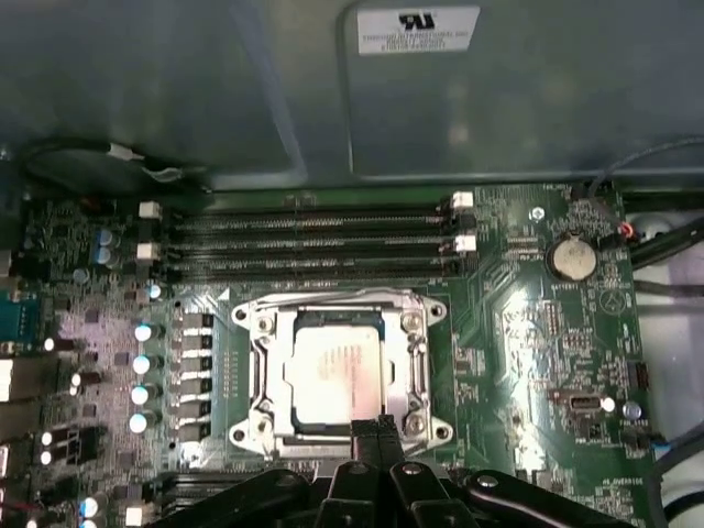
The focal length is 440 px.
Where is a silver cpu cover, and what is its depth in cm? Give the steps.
Location: (338, 358)
Endpoints: (250, 378), (428, 369)
Apparent span = √((428 − 250)² + (378 − 369)²) = 178 px
Real span ≈ 8.2 cm
Depth = focal length × real span / apparent span = 440 × 8.2 / 178 = 20.3 cm
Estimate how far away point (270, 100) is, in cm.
14.6
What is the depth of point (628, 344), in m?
0.204
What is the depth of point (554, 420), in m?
0.200
